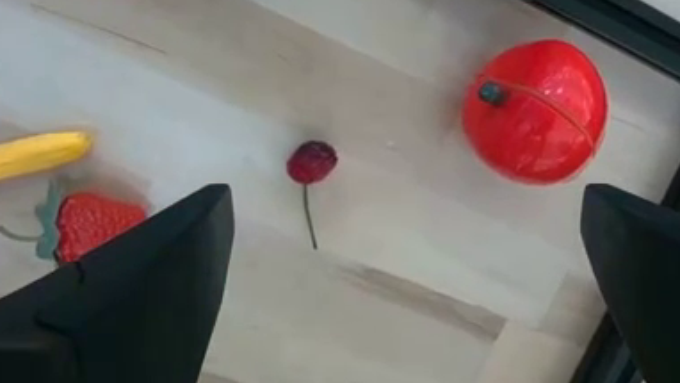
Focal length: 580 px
Q: From the camera's view, which side of the yellow banana, left or right, is farther from the gripper?
A: left
Q: Suppose the red round fruit at (534,111) was accidentally set down in the yellow banana's spot. To return it, should it go left or right in this view?
A: right
Q: If the cherry at (312,162)'s image x-coordinate (increasing rightward) were mistakenly reported using the red round fruit at (534,111)'s, would the value be too small or too large?
A: too large
